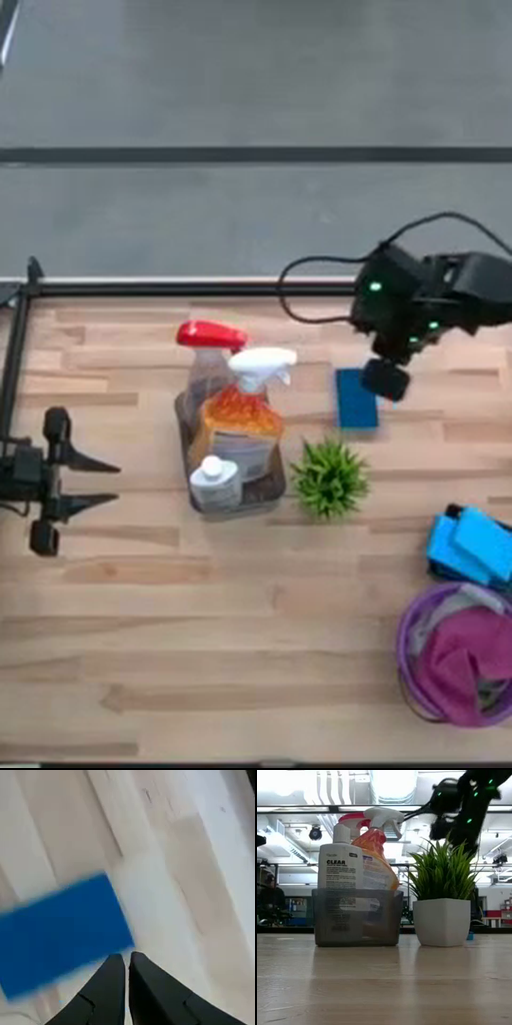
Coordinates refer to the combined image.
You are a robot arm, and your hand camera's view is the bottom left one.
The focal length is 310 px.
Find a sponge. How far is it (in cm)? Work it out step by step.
Position in the image: (53, 935)
Opposite edges: (39, 898), (70, 972)
Apparent size = √((70 - 39)² + (972 - 898)²) = 80 px
True size ≈ 6.3 cm
Depth = focal length · true size / apparent size = 310 · 6.3 / 80 = 24.4 cm
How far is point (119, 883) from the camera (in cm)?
25.1
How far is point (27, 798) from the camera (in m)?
0.242
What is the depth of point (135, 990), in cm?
9.1
